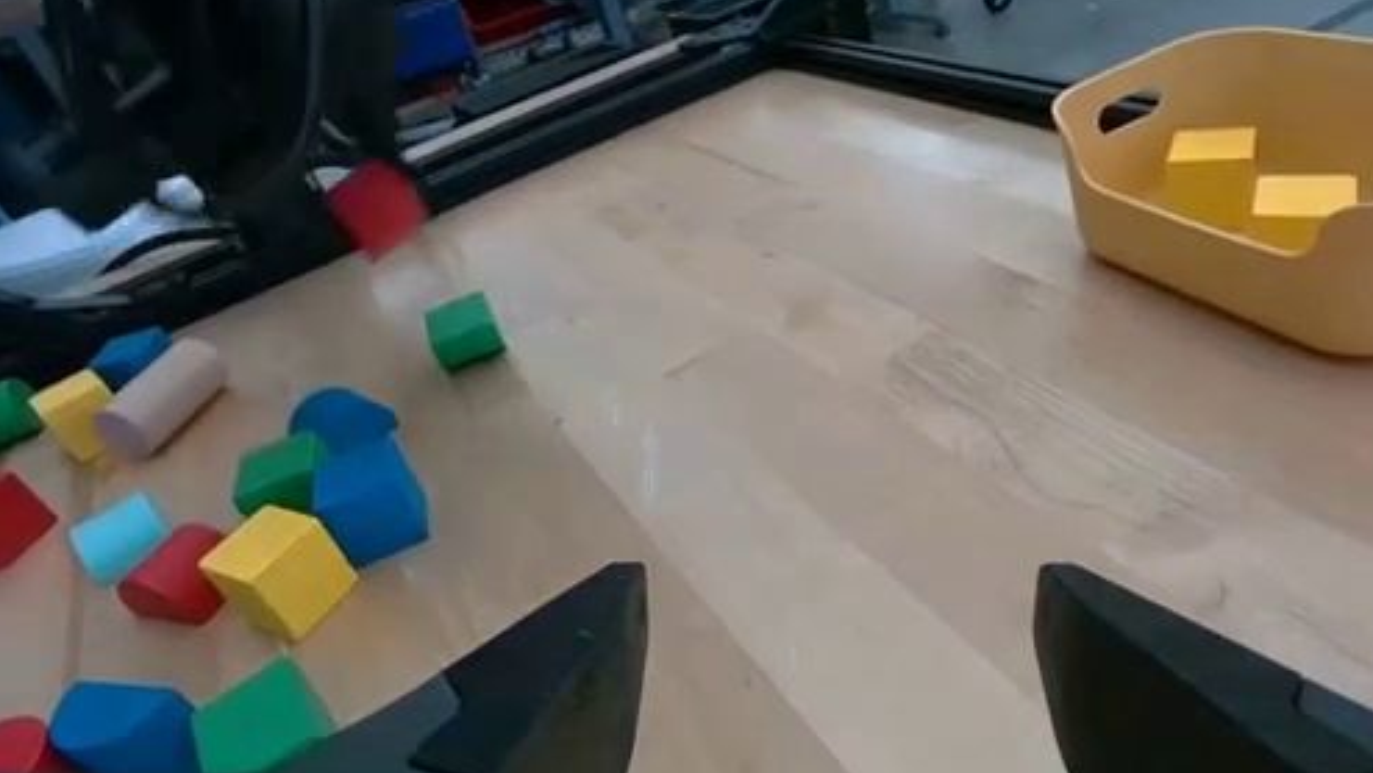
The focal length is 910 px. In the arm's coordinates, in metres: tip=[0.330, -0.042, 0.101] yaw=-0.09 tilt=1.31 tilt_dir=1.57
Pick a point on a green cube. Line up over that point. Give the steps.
Green cube: pixel (265, 718)
Going straight down, the gripper lands: below the image
Offset right in the image: about -0.174 m
Offset up in the image: about 0.074 m
Image right, in the arm's axes = (cos(yaw), sin(yaw)) = (cos(-0.09), sin(-0.09)) = (0.996, -0.090)
Image up, in the arm's axes = (-sin(yaw), cos(yaw)) = (0.090, 0.996)
Move = offset right * image right + offset up * image up = -0.174 * (0.996, -0.090) + 0.074 * (0.090, 0.996) = (-0.167, 0.089) m
Target = tip + move = (0.330, -0.042) + (-0.167, 0.089) = (0.163, 0.047) m
Length of the move = sqrt((-0.167)^2 + 0.089^2) = 0.189 m
Lined up before moving (within 0.02 m)? 0.189 >= 0.02, so no
